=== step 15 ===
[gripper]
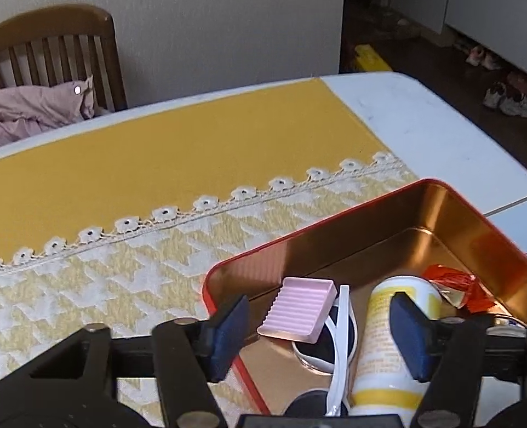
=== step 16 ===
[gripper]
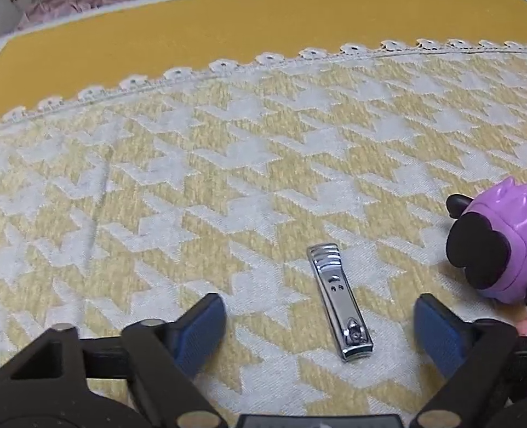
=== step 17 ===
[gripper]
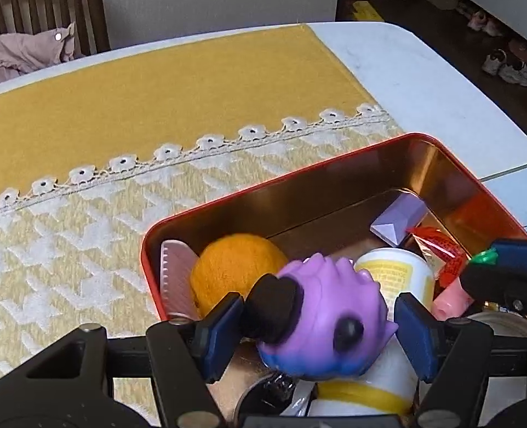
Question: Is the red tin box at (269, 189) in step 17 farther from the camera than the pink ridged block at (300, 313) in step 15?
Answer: no

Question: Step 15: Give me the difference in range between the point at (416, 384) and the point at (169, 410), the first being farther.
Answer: roughly 11.7 cm

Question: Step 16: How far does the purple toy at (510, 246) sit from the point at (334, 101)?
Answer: roughly 15.9 cm

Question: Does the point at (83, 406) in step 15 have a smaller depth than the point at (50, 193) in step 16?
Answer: yes

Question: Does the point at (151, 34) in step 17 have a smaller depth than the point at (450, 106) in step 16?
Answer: no

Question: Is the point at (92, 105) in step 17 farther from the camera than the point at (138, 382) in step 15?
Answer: yes

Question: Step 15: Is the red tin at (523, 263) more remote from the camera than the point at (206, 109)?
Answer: no

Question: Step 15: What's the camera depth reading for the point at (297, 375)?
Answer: roughly 24.3 cm

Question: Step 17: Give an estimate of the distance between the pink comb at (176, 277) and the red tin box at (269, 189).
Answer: roughly 6.7 cm

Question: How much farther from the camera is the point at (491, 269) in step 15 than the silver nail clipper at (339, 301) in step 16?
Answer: 9.1 cm

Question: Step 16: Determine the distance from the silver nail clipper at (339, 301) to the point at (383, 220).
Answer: roughly 5.5 cm

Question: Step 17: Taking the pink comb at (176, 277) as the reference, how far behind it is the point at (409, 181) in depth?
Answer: roughly 6.8 cm

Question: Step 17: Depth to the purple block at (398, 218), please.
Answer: roughly 24.7 cm

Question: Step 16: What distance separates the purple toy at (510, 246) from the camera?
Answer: roughly 13.8 cm

